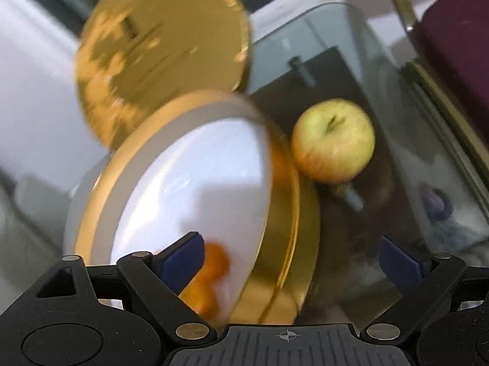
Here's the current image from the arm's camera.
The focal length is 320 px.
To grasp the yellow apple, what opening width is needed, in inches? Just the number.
3.0
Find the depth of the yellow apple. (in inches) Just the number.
11.0
